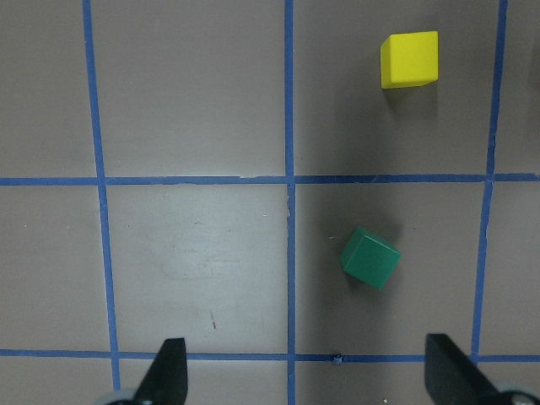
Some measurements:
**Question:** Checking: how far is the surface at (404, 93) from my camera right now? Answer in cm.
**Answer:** Looks like 46.4 centimeters.

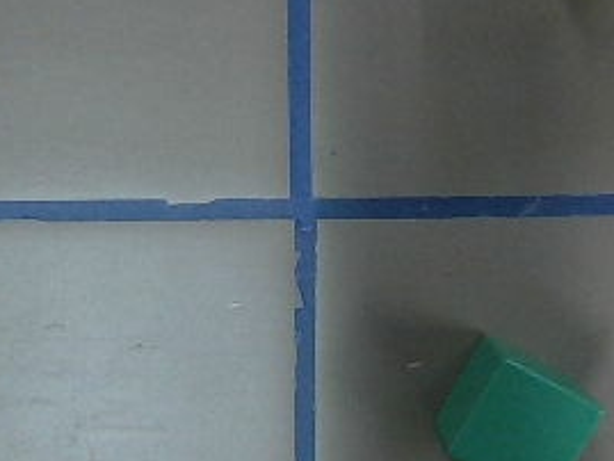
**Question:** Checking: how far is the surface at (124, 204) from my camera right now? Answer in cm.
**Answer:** Looks like 48.6 centimeters.

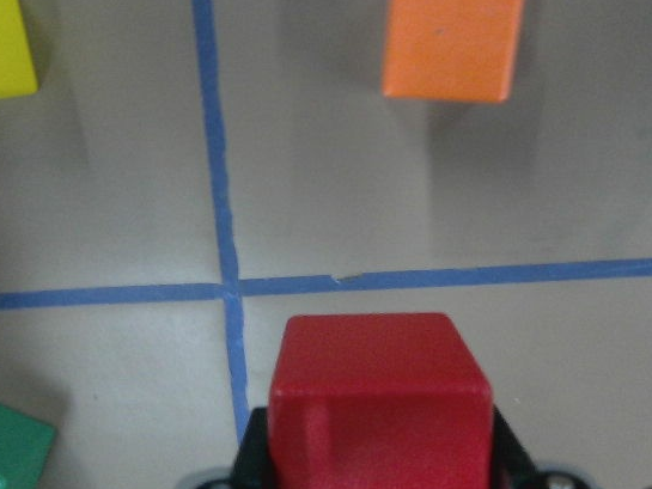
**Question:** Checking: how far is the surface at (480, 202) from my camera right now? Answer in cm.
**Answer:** Looks like 27.8 centimeters.

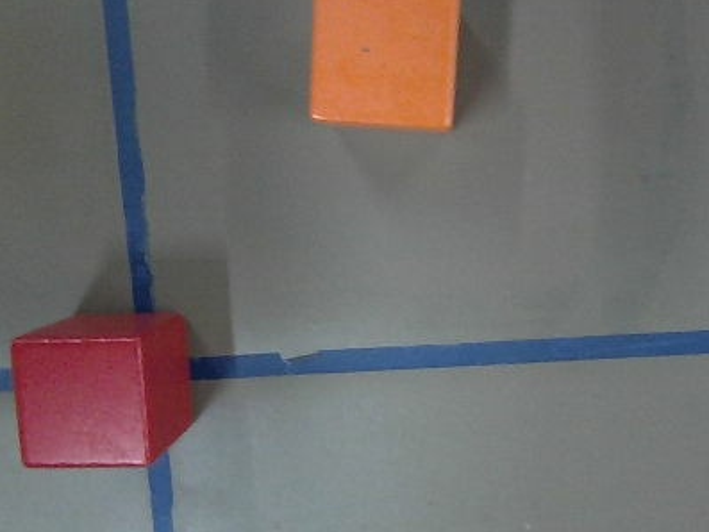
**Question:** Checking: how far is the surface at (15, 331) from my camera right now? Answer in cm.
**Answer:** Looks like 36.3 centimeters.

